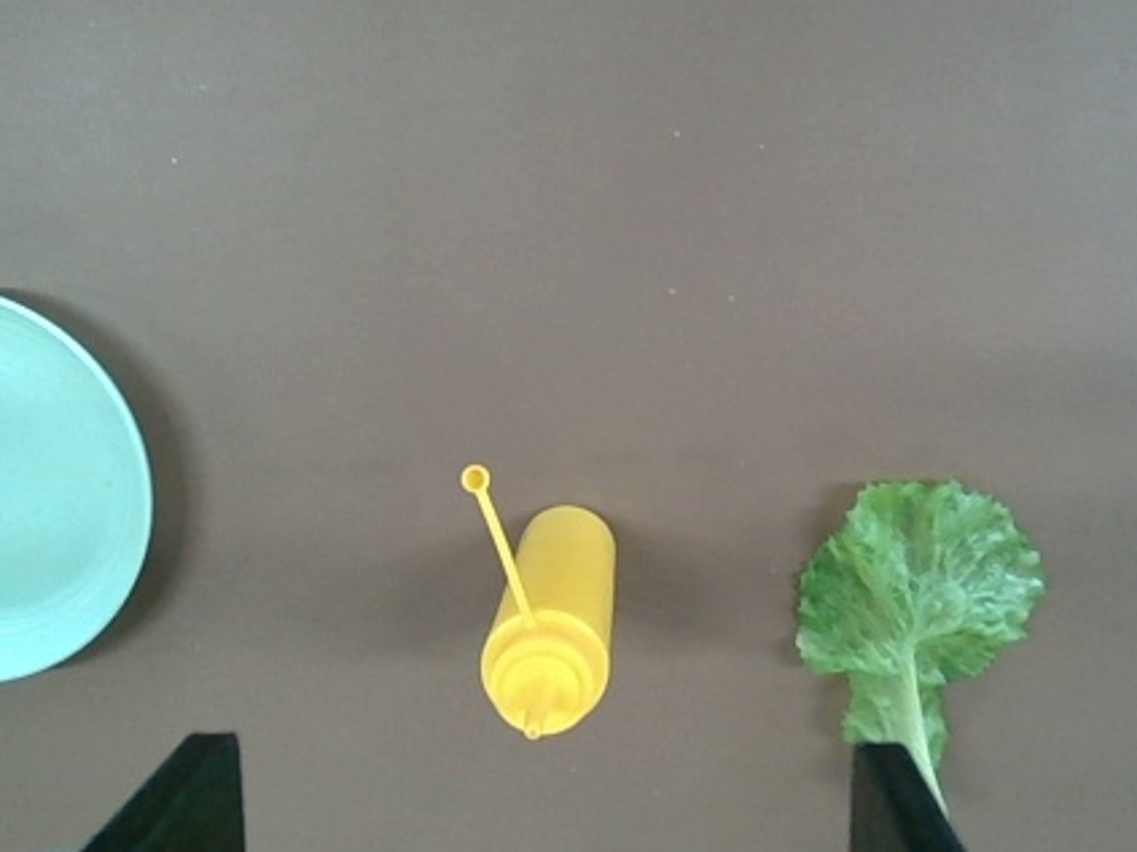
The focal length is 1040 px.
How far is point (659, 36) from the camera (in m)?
0.479
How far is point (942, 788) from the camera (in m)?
0.542
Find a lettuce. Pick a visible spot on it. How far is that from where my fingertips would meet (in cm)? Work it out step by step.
Where the fingertips would meet: at (556, 764), depth ≈ 16.4 cm
Lettuce: at (920, 592), depth ≈ 50.2 cm
Forward = object depth - fingertip depth = 50.2 - 16.4 = 33.8 cm
Right of the fingertips ≈ 15.3 cm
Down from the fingertips ≈ 4.0 cm
Distance = sqrt(forward^2 + right^2 + down^2) = sqrt(33.8^2 + 15.3^2 + 4.0^2) = 37.3 cm
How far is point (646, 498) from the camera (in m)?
0.516
